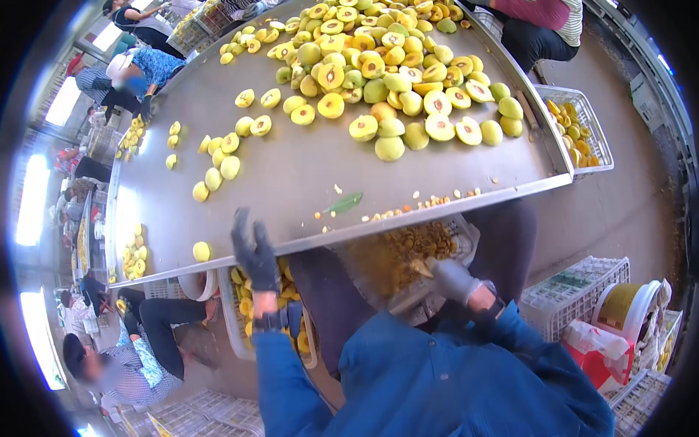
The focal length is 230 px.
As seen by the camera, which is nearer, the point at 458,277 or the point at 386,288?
the point at 458,277

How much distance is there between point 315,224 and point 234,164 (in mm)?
317

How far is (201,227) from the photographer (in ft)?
2.02

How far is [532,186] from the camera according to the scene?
0.34m

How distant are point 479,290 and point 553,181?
28.7 centimetres

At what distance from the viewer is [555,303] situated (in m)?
0.44

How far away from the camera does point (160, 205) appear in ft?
2.28

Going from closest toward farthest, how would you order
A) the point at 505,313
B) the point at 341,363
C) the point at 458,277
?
the point at 505,313, the point at 458,277, the point at 341,363

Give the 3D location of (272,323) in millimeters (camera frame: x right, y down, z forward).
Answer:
(-134, 179, 346)

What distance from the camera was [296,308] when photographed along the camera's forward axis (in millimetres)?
388

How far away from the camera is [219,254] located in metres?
0.59

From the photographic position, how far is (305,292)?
0.52 m

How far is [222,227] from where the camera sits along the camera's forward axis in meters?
0.59

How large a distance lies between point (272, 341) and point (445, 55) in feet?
2.46

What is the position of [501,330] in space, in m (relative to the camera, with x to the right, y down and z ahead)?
(0.263, 0.194, 0.294)

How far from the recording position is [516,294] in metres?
0.34

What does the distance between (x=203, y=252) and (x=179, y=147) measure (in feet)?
1.65

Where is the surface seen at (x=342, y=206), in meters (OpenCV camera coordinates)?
(-0.016, -0.027, 0.492)

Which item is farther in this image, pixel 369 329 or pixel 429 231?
pixel 429 231

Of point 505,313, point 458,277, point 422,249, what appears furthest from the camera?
point 422,249

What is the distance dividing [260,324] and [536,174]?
25.93 inches

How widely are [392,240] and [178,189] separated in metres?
0.81
